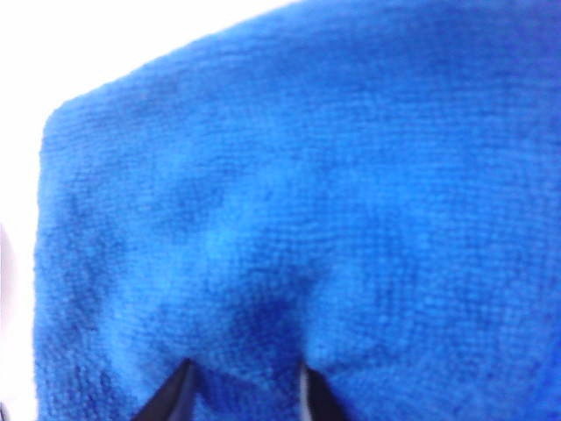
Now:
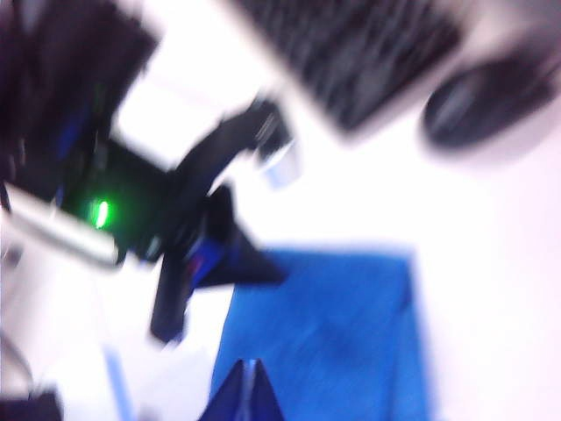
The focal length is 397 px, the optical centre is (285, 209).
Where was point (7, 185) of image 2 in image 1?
out of view
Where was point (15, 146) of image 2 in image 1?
out of view
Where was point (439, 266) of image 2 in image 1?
out of view
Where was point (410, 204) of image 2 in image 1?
out of view
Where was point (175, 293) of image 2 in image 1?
moved
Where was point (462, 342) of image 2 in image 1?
out of view
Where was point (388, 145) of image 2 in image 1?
out of view
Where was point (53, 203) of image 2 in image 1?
out of view
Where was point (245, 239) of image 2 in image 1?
out of view
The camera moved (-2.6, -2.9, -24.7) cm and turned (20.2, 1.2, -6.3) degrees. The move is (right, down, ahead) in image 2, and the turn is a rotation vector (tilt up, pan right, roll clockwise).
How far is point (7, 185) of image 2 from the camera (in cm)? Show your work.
In image 1: out of view, so can't triangulate
Depth by eye ≈ 20.1 cm
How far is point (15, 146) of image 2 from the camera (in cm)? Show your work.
In image 1: out of view, so can't triangulate
Depth by eye ≈ 19.2 cm
